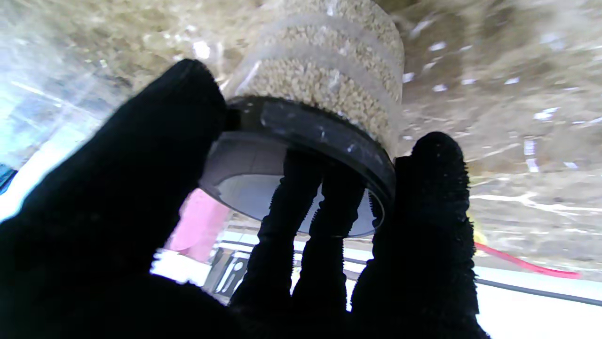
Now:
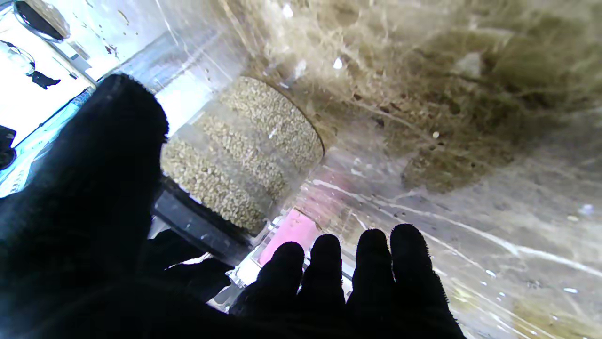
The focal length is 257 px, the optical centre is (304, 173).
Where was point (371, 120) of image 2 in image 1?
out of view
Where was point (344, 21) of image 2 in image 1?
out of view
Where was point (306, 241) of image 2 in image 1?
[215, 210]
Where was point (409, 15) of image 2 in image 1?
out of view
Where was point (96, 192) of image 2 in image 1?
on the gripper
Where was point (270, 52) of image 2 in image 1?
out of view
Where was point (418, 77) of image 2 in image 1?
out of view
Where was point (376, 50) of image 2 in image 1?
out of view
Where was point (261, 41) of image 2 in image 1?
out of view
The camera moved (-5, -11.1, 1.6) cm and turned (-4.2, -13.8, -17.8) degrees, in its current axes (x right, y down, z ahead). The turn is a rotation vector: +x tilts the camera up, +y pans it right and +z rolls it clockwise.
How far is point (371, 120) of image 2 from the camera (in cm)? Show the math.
Match in image 1: out of view, so can't triangulate
Depth ≈ 11.9 cm
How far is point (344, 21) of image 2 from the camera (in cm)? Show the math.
Match in image 1: out of view, so can't triangulate
Depth ≈ 8.8 cm
